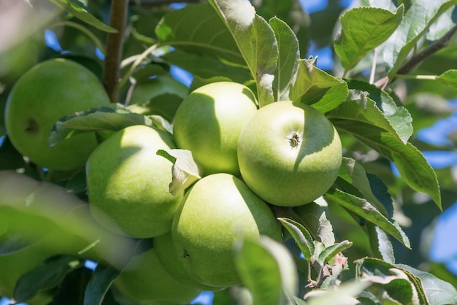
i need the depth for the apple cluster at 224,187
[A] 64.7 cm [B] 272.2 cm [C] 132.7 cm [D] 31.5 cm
A
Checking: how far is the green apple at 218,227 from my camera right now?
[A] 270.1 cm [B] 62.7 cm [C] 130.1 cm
B
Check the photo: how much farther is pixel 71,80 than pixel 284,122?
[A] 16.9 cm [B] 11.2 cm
A
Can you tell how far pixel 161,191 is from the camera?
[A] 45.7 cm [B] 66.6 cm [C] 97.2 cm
B
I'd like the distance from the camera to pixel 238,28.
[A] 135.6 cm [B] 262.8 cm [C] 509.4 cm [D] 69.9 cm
D
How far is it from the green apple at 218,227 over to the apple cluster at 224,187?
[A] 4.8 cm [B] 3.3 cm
B
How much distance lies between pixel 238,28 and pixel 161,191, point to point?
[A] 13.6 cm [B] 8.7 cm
A
